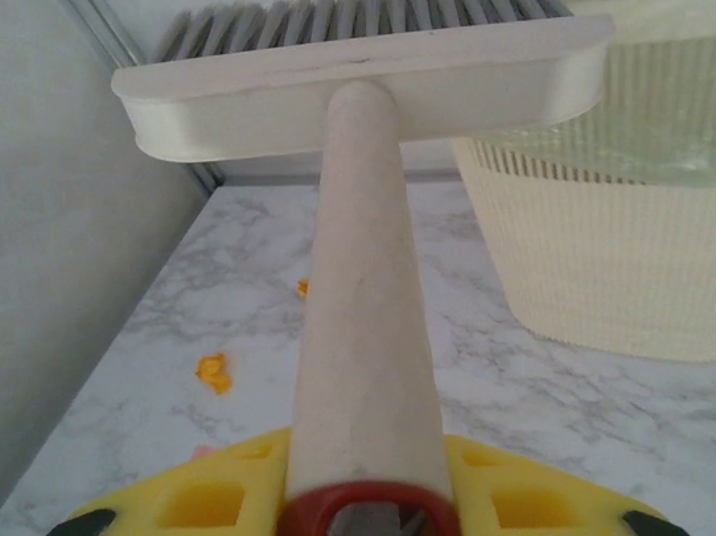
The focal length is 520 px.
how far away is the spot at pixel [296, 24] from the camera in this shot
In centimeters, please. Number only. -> 18.4
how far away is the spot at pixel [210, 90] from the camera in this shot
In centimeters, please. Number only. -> 15.2
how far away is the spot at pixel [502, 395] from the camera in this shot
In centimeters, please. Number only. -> 42.5
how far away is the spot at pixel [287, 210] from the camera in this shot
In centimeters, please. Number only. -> 68.2
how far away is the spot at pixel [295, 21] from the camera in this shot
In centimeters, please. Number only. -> 18.5
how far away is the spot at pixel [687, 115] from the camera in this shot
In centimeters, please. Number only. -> 21.0
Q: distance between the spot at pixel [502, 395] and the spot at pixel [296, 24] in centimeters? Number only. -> 33.8
